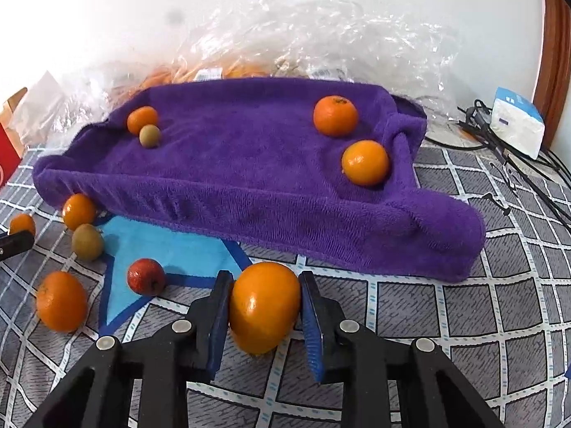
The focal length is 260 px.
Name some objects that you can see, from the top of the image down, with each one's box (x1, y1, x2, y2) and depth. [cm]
1. clear plastic bag: [126, 0, 459, 120], 26.7 cm
2. purple towel: [33, 78, 485, 281], 21.2 cm
3. brown-green round fruit: [139, 125, 161, 148], 24.0 cm
4. brown-green round fruit: [72, 224, 104, 261], 14.9 cm
5. red round fruit: [127, 258, 166, 296], 13.0 cm

